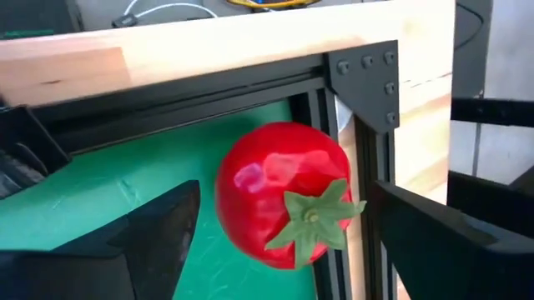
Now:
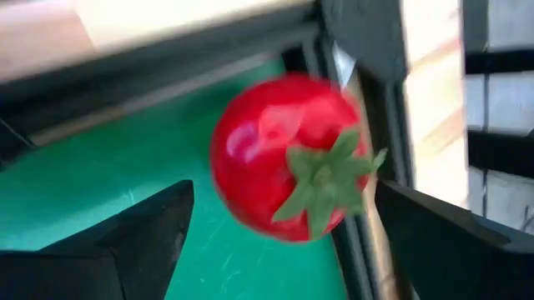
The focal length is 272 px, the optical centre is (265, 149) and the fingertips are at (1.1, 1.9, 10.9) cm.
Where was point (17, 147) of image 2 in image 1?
[59, 162]
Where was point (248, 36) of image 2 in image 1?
[261, 79]
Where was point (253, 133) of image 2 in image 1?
[256, 174]
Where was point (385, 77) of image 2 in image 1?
[377, 127]
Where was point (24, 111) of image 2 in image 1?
[65, 131]
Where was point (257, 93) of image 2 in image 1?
[263, 136]
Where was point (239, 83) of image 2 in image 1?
[248, 117]
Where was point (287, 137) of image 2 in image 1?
[285, 180]
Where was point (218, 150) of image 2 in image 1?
[226, 179]
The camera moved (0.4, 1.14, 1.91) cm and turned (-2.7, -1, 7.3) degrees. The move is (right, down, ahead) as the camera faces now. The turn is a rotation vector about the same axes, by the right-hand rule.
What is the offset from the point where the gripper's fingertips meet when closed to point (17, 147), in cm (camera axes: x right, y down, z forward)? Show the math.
In image 1: (59, 162)
Lens distortion: small
Corrected for the turn = (59, 162) rotated by (2.7, 1, -7.3) degrees = (69, 174)
Parallax in x = 69 - 17 = 52 px
Pixels from centre = 69 - 265 = -196 px
Depth = (focal length · move right - pixels from centre · move ahead) / parallax = (272 · 0.4 - (-196) · 1.91) / 52 = (108.8 - (-374.36)) / 52 = 483.16 / 52 = 9.3 cm
Right of the camera = (x - centre x) · depth / focal length = (17 - 265) · 9.3 / 272 = -8.5 cm
Down from the camera = (y - centre y) · depth / focal length = (147 - 149) · 9.3 / 272 = -0.1 cm
From the fingertips = (right, down, depth) - fingertips = (-8.5, -0.1, 9.3) - (1.1, 1.9, 10.9) = (-9.6, -2.0, -1.6) cm
Would closing now pinch that exact spot? no
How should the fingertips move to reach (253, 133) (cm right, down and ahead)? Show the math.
In image 1: (256, 174)
Lens distortion: small
Corrected for the turn = (256, 174) rotated by (2.7, 1, -7.3) degrees = (263, 162)
Parallax in y = 162 - 133 = 29 px
Pixels from centre = 162 - 149 = 13 px
Depth = (focal length · move down - pixels from centre · move ahead) / parallax = (272 · 1.14 - 13 · 1.91) / 29 = (310.08 - 24.83) / 29 = 285.25 / 29 = 9.8 cm
Right of the camera = (x - centre x) · depth / focal length = (253 - 265) · 9.8 / 272 = -0.4 cm
Down from the camera = (y - centre y) · depth / focal length = (133 - 149) · 9.8 / 272 = -0.6 cm
From the fingertips = (right, down, depth) - fingertips = (-0.4, -0.6, 9.8) - (1.1, 1.9, 10.9) = (-1.5, -2.5, -1.1) cm
Would closing now pinch that exact spot? no
